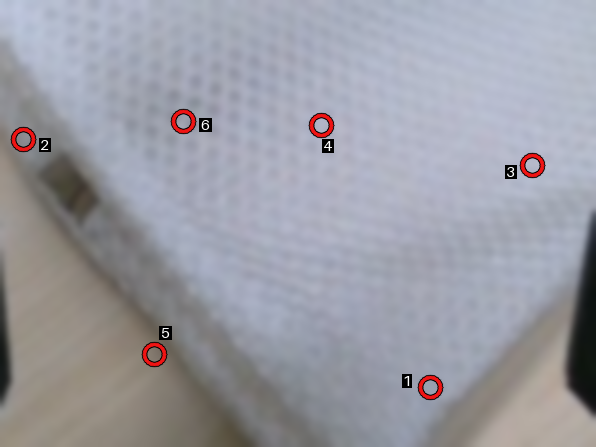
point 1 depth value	16.2 cm
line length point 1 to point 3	5.8 cm
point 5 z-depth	16.1 cm
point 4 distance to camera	17.8 cm
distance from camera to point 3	18.4 cm
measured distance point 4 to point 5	6.2 cm
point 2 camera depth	16.7 cm
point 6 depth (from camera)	17.1 cm
